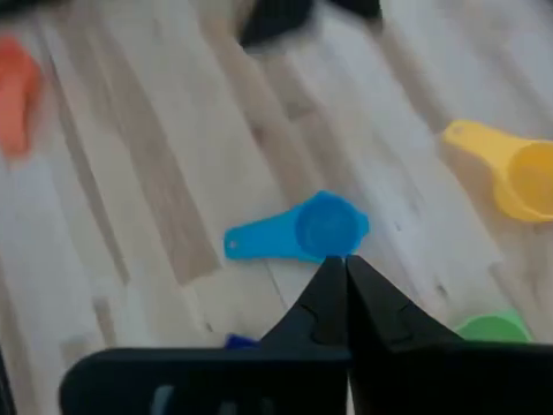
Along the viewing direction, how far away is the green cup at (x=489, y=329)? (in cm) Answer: Depth: 31.5cm.
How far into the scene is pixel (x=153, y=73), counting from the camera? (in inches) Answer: The depth is 17.8in.
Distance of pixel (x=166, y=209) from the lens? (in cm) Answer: Approximately 40.8cm.
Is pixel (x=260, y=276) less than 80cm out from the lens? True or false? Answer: True
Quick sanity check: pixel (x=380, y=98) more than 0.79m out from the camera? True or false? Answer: False
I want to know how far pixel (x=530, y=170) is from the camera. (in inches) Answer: Maybe 13.7in.
